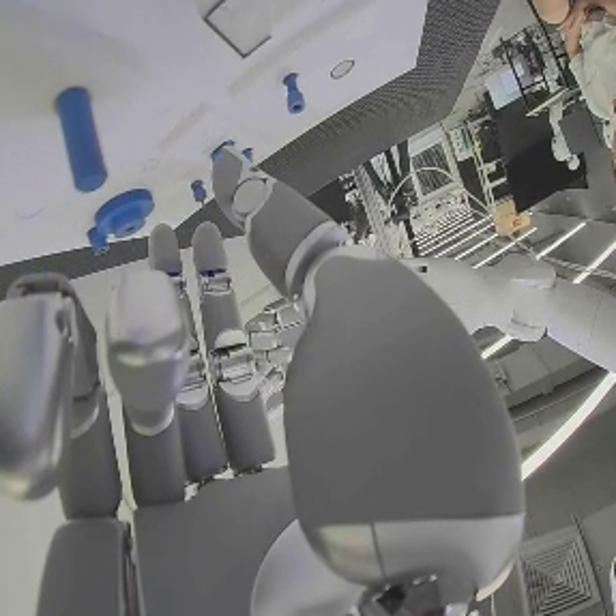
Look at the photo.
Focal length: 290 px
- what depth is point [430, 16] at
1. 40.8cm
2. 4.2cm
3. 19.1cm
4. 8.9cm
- 3. 19.1cm
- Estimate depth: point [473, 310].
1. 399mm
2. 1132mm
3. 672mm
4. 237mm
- 1. 399mm
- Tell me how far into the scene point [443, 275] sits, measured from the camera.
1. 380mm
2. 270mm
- 1. 380mm
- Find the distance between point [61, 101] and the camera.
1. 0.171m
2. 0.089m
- 2. 0.089m
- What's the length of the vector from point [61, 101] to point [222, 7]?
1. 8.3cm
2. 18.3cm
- 1. 8.3cm
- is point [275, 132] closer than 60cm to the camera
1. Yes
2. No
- 1. Yes
